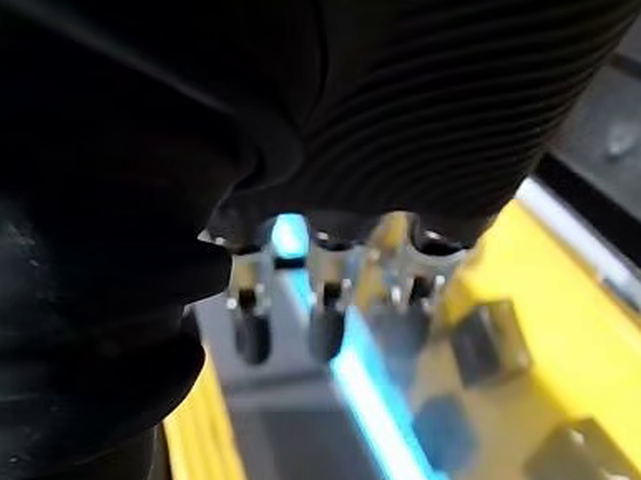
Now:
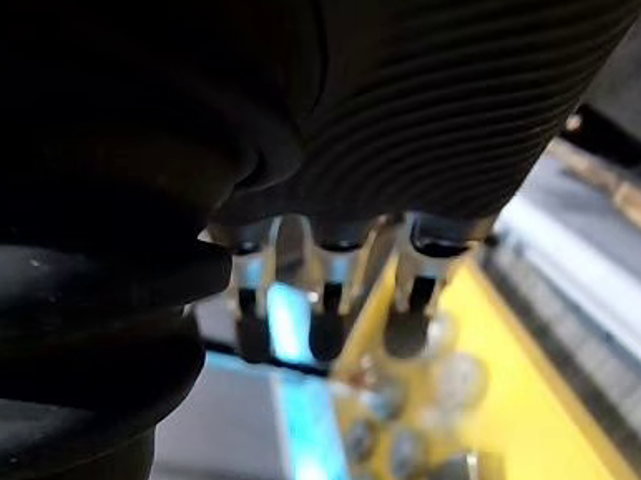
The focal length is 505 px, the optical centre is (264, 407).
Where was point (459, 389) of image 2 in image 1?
hidden
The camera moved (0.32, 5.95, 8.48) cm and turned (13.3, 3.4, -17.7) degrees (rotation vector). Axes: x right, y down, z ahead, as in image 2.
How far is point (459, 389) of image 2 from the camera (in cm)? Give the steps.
Match in image 1: hidden, so can't triangulate
Depth by eye: about 75.3 cm
